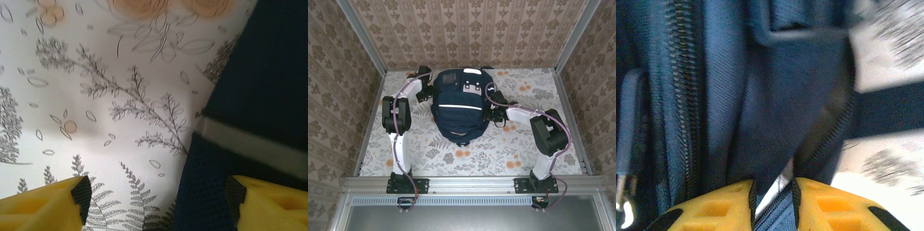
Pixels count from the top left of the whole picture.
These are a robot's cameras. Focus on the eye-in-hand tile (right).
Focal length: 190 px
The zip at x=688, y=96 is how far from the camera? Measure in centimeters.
About 7.4 centimeters.
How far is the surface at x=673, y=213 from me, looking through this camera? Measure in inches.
About 2.4 inches.
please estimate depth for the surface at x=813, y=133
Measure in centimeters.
About 9.7 centimeters.
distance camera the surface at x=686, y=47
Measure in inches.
About 2.8 inches.
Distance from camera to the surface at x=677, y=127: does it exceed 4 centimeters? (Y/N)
Y.
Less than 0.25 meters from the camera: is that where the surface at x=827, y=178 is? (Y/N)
Y.
